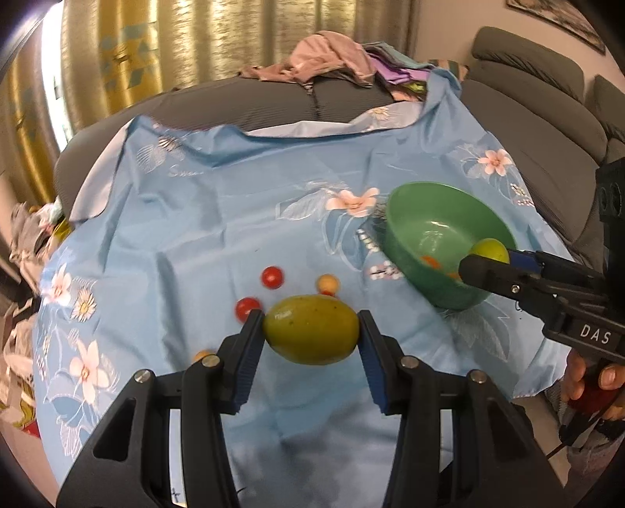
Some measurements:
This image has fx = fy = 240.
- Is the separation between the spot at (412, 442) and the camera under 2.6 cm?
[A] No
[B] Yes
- A
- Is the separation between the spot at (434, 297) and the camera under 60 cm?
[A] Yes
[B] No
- A
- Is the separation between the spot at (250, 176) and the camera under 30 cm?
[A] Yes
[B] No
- B
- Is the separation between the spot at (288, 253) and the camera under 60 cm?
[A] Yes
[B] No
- A
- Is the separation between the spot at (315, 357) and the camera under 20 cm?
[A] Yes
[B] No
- A
